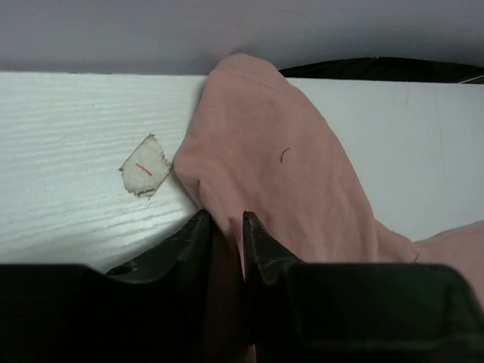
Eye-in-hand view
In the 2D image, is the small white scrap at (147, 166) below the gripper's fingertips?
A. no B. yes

A

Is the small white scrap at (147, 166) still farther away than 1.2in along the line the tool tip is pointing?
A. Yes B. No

B

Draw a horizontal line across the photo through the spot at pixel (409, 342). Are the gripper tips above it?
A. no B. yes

B

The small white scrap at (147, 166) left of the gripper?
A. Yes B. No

A

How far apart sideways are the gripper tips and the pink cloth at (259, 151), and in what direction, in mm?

Right: 19mm.

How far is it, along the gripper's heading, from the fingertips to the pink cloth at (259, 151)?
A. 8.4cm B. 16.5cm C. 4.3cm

C

